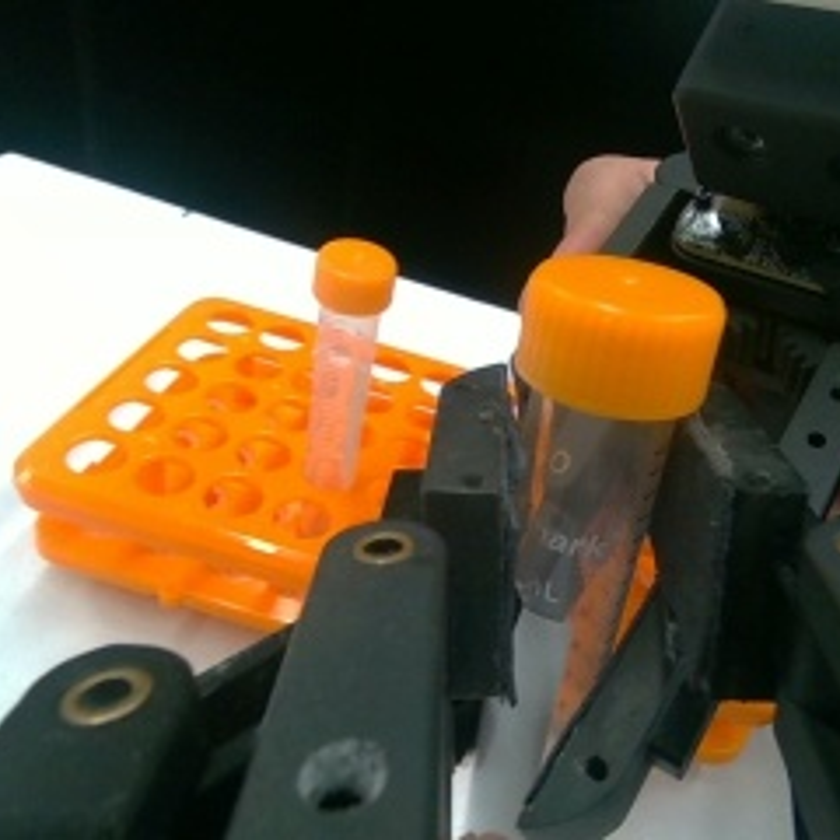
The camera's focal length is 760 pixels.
1. In a camera coordinate system whose z axis points into the scene, would the orange cap at pixel column 621, row 316 sit at a higher z than the orange-capped tube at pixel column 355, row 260?
no
2. In the camera's image, would moving the orange cap at pixel column 621, row 316 straight to the right head it toward the orange-capped tube?
no
3. Moving a pointer leftward across the image, is the orange-capped tube reached after the orange cap at pixel column 621, row 316?
yes
